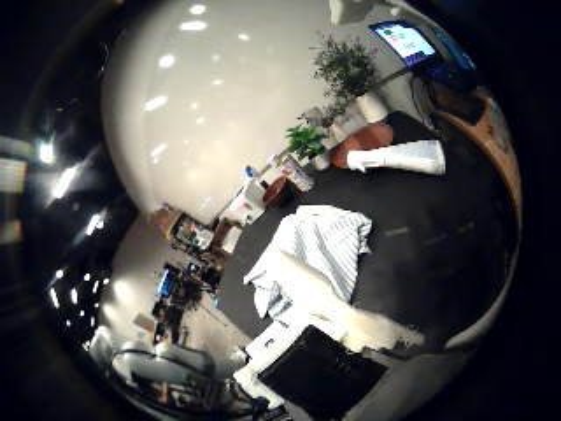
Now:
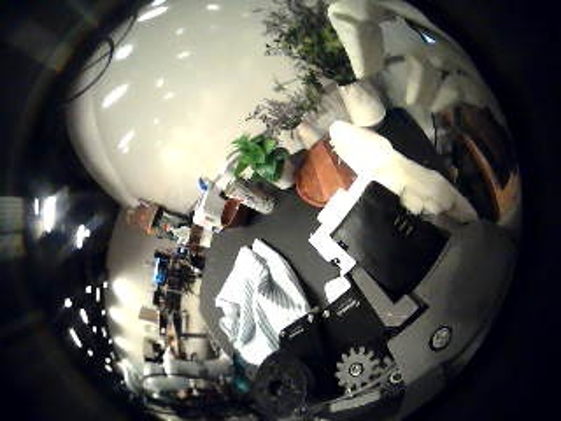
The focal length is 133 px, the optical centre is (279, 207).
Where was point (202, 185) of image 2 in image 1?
[248, 172]
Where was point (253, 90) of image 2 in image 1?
[299, 103]
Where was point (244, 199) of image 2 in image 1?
[293, 171]
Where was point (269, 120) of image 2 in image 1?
[312, 119]
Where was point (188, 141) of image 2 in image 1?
[237, 141]
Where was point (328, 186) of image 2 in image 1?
hidden
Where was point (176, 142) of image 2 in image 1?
[224, 142]
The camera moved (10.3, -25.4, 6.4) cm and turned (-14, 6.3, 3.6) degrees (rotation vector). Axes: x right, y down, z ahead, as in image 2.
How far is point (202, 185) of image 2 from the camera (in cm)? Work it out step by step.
In image 1: (248, 172)
Lens distortion: too large to triangulate
Depth ≈ 57.8 cm
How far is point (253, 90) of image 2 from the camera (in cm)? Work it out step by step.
In image 1: (299, 103)
Lens distortion: too large to triangulate
Depth ≈ 37.7 cm
